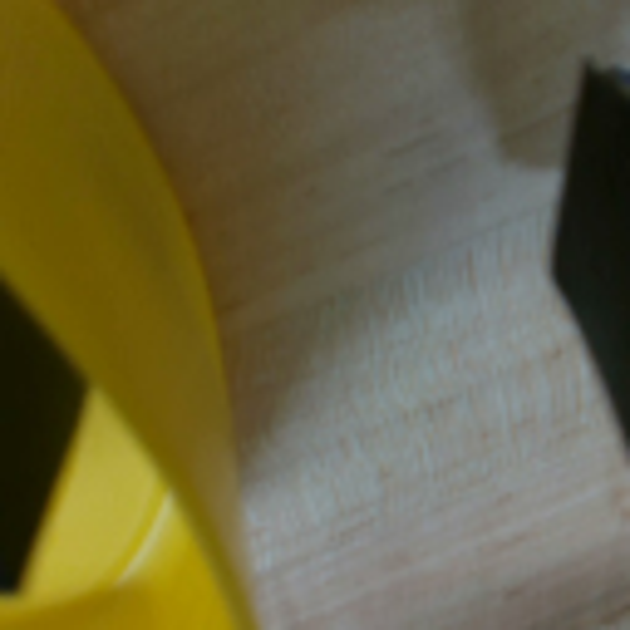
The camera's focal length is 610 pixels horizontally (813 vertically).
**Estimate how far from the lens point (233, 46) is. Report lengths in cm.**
7.3 centimetres

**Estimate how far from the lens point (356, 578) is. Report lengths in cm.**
10.8 centimetres

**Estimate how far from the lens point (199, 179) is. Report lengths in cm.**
7.9 centimetres

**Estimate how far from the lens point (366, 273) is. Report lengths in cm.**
8.5 centimetres

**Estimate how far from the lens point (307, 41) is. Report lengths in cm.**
7.3 centimetres

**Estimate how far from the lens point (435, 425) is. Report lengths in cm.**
9.6 centimetres

